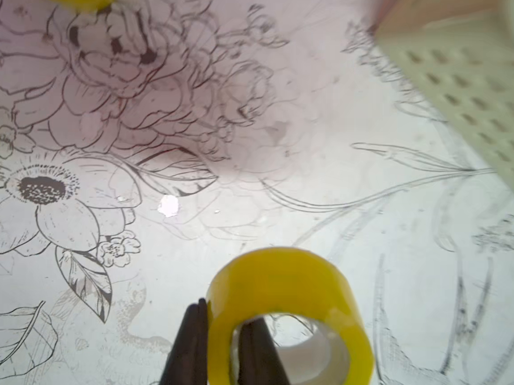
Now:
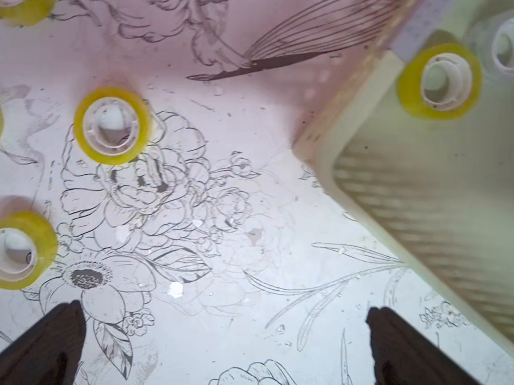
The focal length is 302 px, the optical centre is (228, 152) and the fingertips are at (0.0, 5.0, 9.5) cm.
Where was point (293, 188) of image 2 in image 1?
[333, 64]
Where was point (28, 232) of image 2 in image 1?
out of view
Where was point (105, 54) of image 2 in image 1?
out of view
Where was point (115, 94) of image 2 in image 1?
out of view
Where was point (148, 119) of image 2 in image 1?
out of view
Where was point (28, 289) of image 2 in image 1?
out of view
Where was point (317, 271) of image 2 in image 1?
[356, 181]
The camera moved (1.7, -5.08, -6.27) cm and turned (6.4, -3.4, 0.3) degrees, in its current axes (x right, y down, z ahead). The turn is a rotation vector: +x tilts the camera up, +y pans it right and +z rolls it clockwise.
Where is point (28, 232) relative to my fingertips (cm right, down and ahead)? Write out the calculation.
Match in image 1: out of view, so can't triangulate
Depth by eye ≈ 20.1 cm
Right of the camera ≈ -13.3 cm
Down from the camera ≈ 5.0 cm
From the fingertips = (right, down, depth) - fingertips = (-13.3, 5.0, 20.1) - (0.0, 5.0, 9.5) = (-13.3, 0.0, 10.6) cm
Would closing now pinch that exact spot? no
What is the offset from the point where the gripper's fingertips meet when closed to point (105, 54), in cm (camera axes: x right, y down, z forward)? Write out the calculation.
Match in image 1: out of view, so can't triangulate
Depth by eye ≈ 20.6 cm
Right of the camera ≈ -8.4 cm
Down from the camera ≈ -6.2 cm
From the fingertips = (right, down, depth) - fingertips = (-8.4, -6.2, 20.6) - (0.0, 5.0, 9.5) = (-8.4, -11.2, 11.1) cm
Would closing now pinch that exact spot? no
